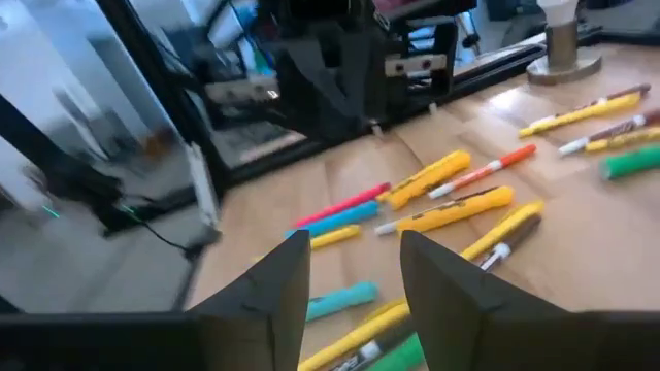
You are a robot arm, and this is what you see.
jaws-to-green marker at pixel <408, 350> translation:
Right: 4.7 centimetres, then down: 13.4 centimetres, then forward: 8.4 centimetres
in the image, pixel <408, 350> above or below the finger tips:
Below
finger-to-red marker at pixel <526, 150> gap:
36.0 centimetres
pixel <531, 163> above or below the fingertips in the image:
Above
